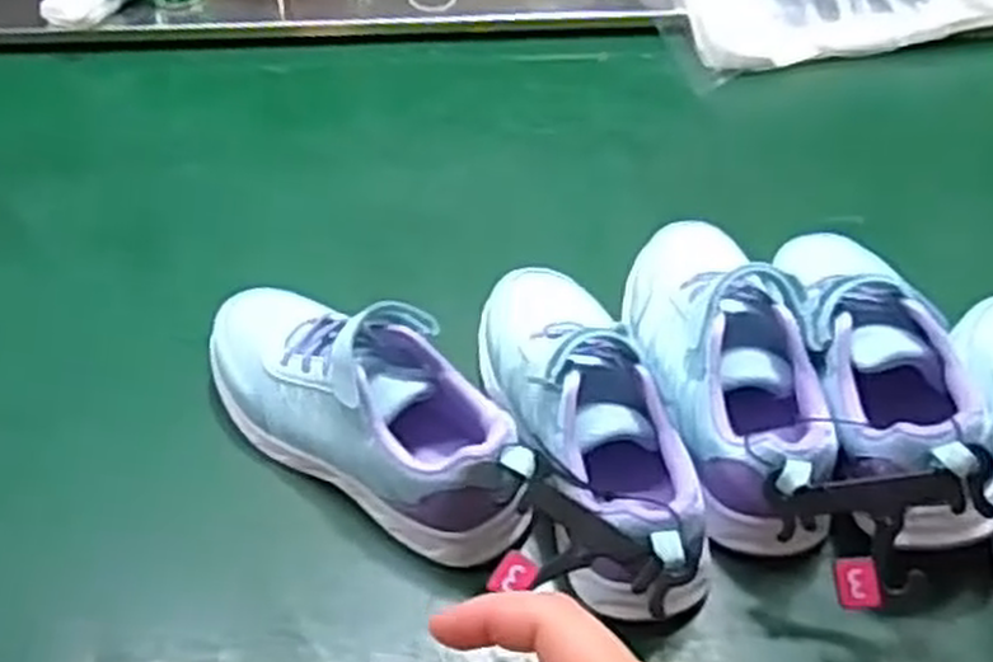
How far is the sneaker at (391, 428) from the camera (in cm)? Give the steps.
Edge pixels: (216, 312), (530, 517)
Real size across the line of sight ≈ 21.7 cm
Size in the image = sqrt((530 - 216)^2 + (517 - 312)^2) = 375 px
Focal length ≈ 1010 px
Distance from the camera = focal length * real size / size in the image = 1010 * 21.7 / 375 = 58.4 cm
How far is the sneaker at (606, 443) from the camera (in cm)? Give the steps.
Edge pixels: (539, 267), (644, 622)
Real size across the line of sight ≈ 20.9 cm
Size in the image = sqrt((644 - 539)^2 + (622 - 267)^2) = 370 px
Distance from the camera = focal length * real size / size in the image = 1010 * 20.9 / 370 = 57.1 cm
